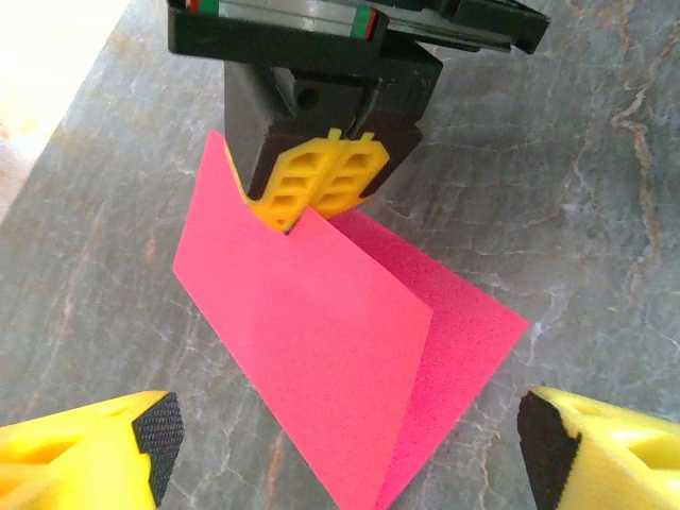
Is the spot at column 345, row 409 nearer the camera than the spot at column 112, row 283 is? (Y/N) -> Y
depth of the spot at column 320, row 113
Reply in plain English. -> In this image, the depth of the spot at column 320, row 113 is roughly 10.9cm.
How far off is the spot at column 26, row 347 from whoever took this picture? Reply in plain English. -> The scene depth at the spot at column 26, row 347 is 36.5cm.
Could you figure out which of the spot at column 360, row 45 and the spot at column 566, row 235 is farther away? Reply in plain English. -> As for the spot at column 360, row 45 and the spot at column 566, row 235, the farther away is the spot at column 566, row 235.
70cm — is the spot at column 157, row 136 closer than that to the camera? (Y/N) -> Y
